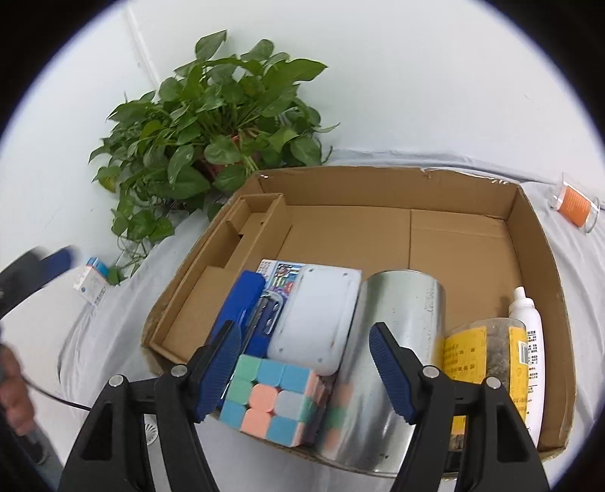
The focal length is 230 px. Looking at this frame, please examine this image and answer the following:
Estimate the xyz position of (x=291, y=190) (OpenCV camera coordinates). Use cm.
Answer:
(-2.2, -12.1, 38.1)

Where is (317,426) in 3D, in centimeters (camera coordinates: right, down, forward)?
(0.9, 11.8, 13.9)

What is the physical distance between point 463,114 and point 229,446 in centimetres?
62.5

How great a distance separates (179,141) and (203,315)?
10.59 inches

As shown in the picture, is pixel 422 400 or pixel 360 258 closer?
pixel 422 400

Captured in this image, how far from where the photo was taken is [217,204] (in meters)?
0.460

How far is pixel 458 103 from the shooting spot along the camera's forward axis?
292 mm

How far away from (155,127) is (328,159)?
14.22 inches

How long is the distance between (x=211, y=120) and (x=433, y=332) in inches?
16.15

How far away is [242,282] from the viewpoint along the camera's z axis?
0.719 ft

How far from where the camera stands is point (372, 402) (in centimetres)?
12.2

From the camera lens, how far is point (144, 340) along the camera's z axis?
205 millimetres

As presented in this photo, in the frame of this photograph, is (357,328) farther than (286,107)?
No

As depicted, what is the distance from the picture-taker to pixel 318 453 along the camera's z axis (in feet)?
0.384

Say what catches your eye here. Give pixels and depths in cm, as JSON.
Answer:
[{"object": "blue stapler", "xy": [239, 307], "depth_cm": 20.5}, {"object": "cardboard box", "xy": [397, 189], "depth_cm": 31.5}, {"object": "white phone stand", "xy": [316, 319], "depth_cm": 20.0}, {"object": "metal can", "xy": [408, 309], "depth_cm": 15.3}]

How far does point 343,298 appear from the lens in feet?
0.671

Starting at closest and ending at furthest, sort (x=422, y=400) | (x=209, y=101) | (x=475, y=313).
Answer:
(x=422, y=400), (x=475, y=313), (x=209, y=101)

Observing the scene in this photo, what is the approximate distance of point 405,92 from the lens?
0.325 meters
